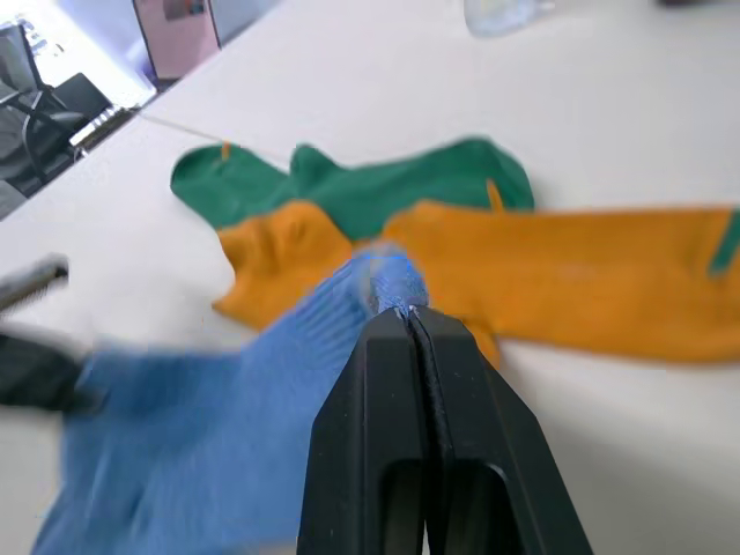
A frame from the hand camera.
### Roughly how far is the surface at 184,291 from the surface at 185,468 in the actual scene (cm)? Just the number.
15.8

### How far into the scene is the surface at 331,334, counting from the camera (cm)? Just the number.
13.4

### In three-dimensional space, how far apart are the surface at 205,386 and the surface at 331,334 (cm)? Just the number.
8.8

### Give me the depth of the surface at 184,291. [cm] Just the number.
32.4

